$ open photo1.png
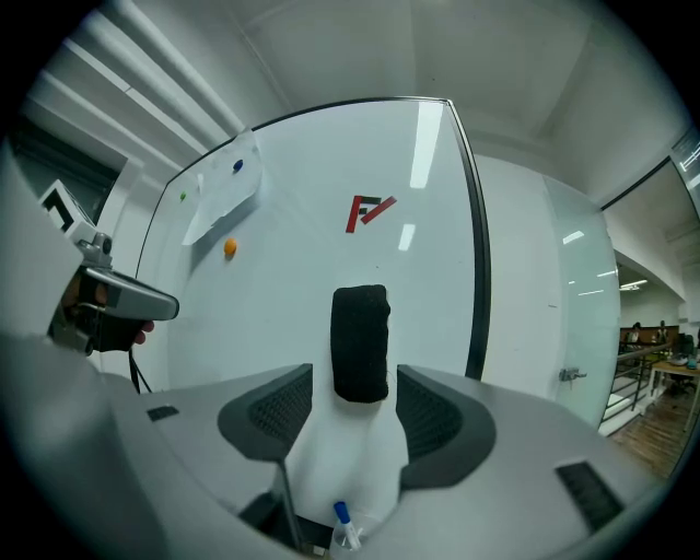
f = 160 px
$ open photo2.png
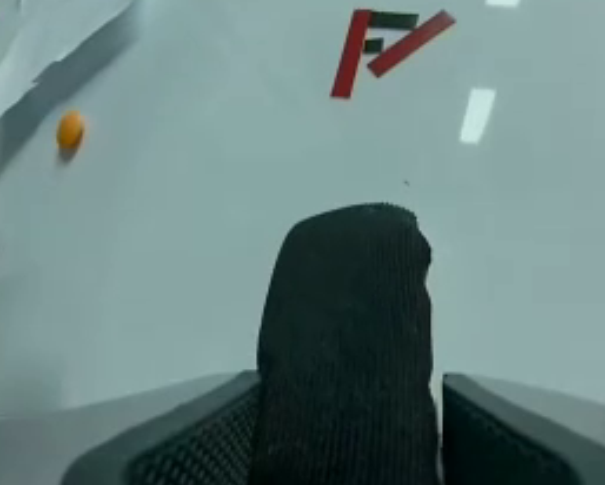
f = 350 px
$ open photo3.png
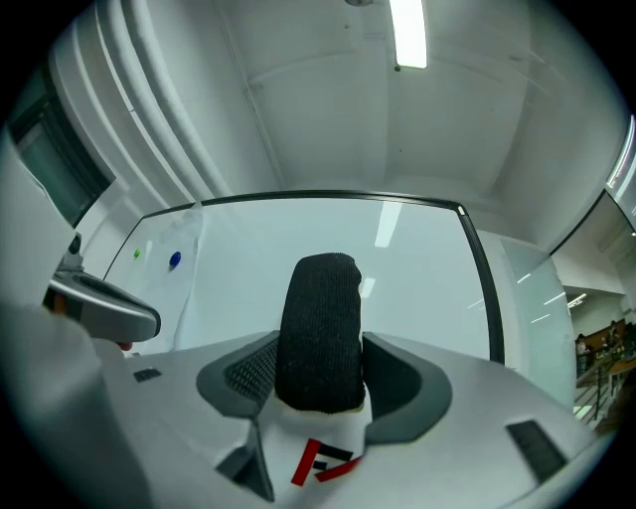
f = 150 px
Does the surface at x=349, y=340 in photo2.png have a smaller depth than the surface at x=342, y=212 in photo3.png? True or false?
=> true
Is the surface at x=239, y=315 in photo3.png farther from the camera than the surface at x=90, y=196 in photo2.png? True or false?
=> false
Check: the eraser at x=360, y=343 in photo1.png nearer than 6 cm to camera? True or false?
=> false
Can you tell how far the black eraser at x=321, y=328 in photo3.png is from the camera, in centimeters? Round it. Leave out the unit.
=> 10
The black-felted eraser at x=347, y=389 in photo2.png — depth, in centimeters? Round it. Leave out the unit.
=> 10
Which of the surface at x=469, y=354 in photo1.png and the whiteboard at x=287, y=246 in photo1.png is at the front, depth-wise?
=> surface at x=469, y=354 in photo1.png
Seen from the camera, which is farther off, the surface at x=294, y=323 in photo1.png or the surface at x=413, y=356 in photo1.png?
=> surface at x=294, y=323 in photo1.png
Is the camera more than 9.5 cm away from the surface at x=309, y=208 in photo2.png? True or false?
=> true
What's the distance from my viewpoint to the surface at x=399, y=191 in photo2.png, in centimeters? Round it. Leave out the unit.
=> 16
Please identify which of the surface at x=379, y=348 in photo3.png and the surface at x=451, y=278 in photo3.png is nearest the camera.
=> surface at x=379, y=348 in photo3.png
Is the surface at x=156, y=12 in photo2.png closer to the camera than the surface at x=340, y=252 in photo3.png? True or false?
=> false
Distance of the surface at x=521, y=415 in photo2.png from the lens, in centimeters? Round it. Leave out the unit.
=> 7
